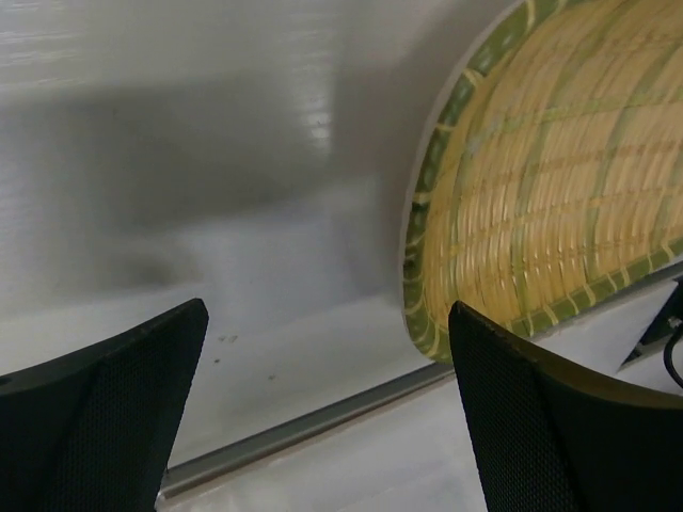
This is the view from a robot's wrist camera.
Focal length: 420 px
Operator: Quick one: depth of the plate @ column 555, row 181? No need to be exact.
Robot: Depth: 202 mm.
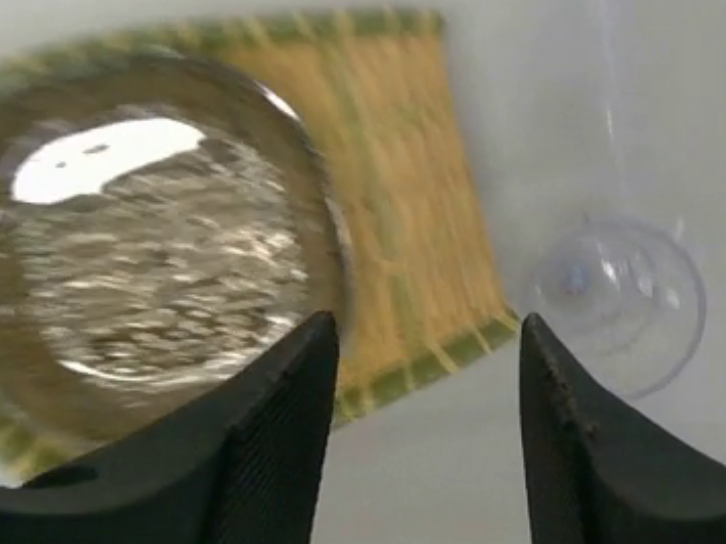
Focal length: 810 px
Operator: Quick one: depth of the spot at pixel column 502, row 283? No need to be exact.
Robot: Depth: 342 mm.
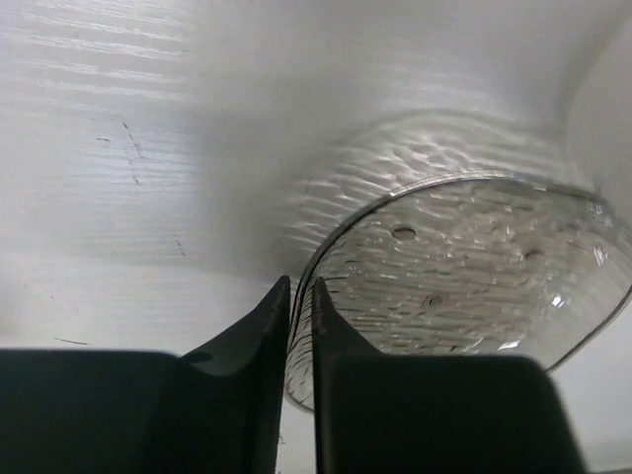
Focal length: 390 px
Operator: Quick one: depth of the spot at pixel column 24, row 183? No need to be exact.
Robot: Depth: 112 mm.
